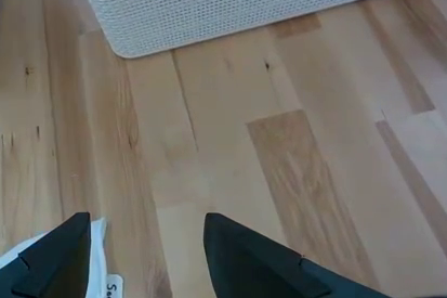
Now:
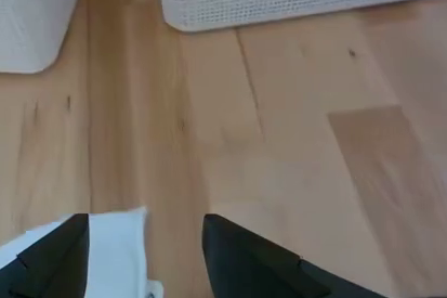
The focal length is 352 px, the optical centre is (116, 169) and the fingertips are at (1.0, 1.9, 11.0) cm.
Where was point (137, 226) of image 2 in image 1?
[98, 231]
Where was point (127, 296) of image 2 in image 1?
[93, 287]
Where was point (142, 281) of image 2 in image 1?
[103, 275]
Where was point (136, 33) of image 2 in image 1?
[89, 62]
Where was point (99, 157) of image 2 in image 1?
[66, 177]
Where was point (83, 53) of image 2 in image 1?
[47, 86]
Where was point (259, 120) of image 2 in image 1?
[193, 133]
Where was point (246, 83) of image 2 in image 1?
[181, 101]
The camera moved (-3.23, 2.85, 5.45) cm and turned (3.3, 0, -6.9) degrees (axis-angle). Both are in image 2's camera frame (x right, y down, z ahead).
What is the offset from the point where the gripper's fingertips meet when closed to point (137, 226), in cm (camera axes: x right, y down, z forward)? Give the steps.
Match in image 1: (98, 231)
Lens distortion: small
Corrected for the turn = (98, 231) rotated by (-3.3, 0, 6.9) degrees = (89, 249)
Disparity in x = 89 - 137 = -48 px
Pixels from centre = 89 - 116 = -27 px
Depth = (focal length × move right - pixels from centre × move ahead) / disparity = (352 × (-3.23) - (-27) × 5.45) / (-48) = (-1136.96 - (-147.15)) / (-48) = -989.81 / (-48) = 20.6 cm
Right of the camera = (x - centre x) × depth / focal length = (137 - 116) × 20.6 / 352 = 1.2 cm
Down from the camera = (y - centre y) × depth / focal length = (226 - 169) × 20.6 / 352 = 3.3 cm
From the fingertips = (right, down, depth) - fingertips = (1.2, 3.3, 20.6) - (1.0, 1.9, 11.0) = (0.2, 1.4, 9.6) cm
Would the fingertips close on that exact spot? no
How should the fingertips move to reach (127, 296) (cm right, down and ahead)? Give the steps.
Match in image 1: (93, 287)
Lens distortion: small
Corrected for the turn = (93, 287) rotated by (-3.3, 0, 6.9) degrees = (77, 306)
Disparity in x = 77 - 127 = -50 px
Pixels from centre = 77 - 116 = -39 px
Depth = (focal length × move right - pixels from centre × move ahead) / disparity = (352 × (-3.23) - (-39) × 5.45) / (-50) = (-1136.96 - (-212.55)) / (-50) = -924.41 / (-50) = 18.5 cm
Right of the camera = (x - centre x) × depth / focal length = (127 - 116) × 18.5 / 352 = 0.6 cm
Down from the camera = (y - centre y) × depth / focal length = (296 - 169) × 18.5 / 352 = 6.7 cm
From the fingertips = (right, down, depth) - fingertips = (0.6, 6.7, 18.5) - (1.0, 1.9, 11.0) = (-0.4, 4.8, 7.5) cm
Would the fingertips close on that exact spot? no
